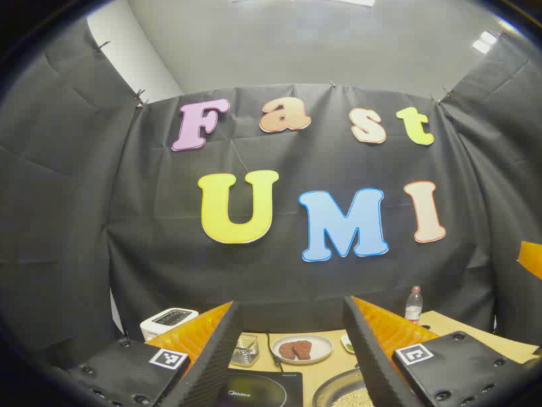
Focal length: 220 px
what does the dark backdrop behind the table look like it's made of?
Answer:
Black fabric or similar sheeting
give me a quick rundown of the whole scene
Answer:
Wide-angle view from a gripper with two dark and orange fingers, facing a table set up with cooking items. There's a black cooktop, a plate of reddish-brown food, a pan with pale grainy contents, a white appliance and a bottle. Behind it hangs a black backdrop with colorful letters reading "Fast UMI".
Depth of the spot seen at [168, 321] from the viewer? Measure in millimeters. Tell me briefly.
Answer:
Roughly 523 millimeters.
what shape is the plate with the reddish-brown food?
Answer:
It looks round or oval from this angle.
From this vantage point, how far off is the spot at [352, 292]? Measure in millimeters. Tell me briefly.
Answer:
Maybe 760 millimeters.
